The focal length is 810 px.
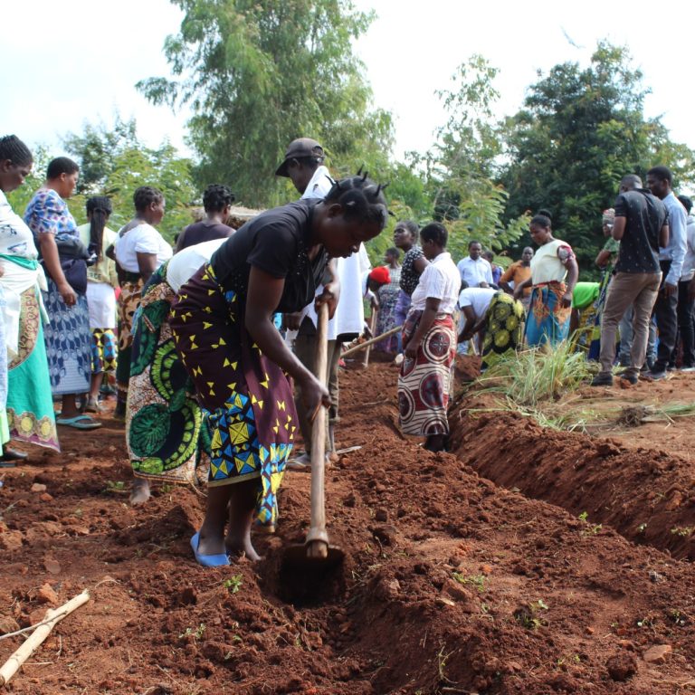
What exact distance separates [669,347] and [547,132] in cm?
1831

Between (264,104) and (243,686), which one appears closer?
(243,686)

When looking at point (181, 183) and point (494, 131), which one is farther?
point (494, 131)

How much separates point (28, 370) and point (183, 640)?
2933 mm

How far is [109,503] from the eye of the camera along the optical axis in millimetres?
4312

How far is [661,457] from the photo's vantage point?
14.9 feet

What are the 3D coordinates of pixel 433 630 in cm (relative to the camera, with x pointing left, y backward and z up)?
(-28, -266, -93)

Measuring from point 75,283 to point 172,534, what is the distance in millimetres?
3173

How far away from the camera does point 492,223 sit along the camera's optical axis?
1805cm

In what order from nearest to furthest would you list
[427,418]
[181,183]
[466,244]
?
1. [427,418]
2. [181,183]
3. [466,244]

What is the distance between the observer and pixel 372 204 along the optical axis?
2.88 meters

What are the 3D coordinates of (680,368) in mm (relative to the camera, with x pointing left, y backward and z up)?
(-3695, -9023, -236)

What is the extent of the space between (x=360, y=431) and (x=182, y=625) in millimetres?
4362

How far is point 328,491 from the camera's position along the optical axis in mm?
4633

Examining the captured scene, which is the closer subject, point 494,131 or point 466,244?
point 466,244

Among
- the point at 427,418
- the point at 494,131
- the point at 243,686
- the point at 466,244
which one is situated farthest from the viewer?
the point at 494,131

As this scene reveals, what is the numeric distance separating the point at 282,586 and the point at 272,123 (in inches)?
646

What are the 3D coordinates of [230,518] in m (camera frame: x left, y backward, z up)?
(0.50, -3.43, -0.72)

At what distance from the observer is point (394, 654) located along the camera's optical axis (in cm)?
269

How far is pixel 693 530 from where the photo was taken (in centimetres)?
370

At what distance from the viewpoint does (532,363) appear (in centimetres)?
711

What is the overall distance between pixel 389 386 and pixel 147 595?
21.7 feet

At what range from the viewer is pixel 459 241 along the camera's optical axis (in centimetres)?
1738
